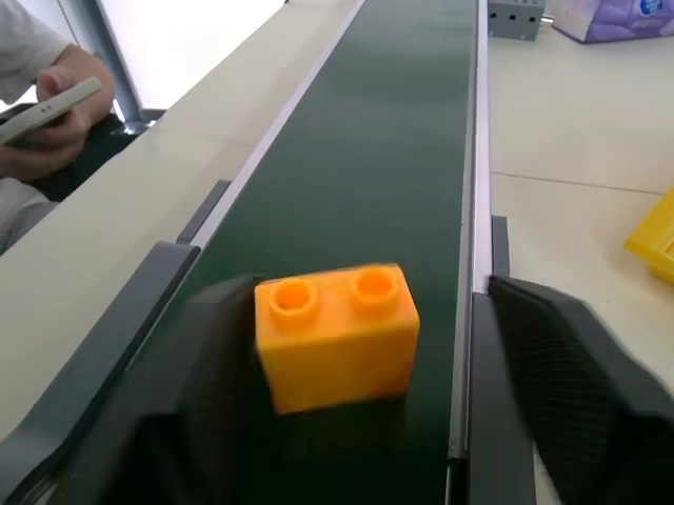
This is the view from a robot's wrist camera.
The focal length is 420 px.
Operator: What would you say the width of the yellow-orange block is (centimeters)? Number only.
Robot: 3.3
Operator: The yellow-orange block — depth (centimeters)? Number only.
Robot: 8.3
